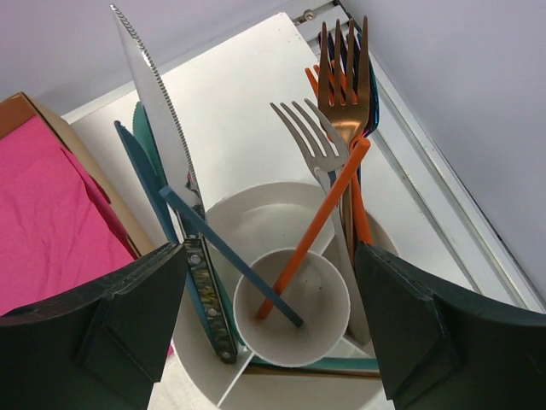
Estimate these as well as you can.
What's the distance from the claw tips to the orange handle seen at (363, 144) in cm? 6.1 cm.
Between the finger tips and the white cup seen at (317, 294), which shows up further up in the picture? The finger tips.
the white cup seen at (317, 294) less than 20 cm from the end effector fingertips Yes.
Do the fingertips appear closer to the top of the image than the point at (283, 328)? Yes.
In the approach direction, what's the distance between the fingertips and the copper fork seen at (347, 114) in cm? 6.8 cm.
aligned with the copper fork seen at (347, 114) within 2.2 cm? No.
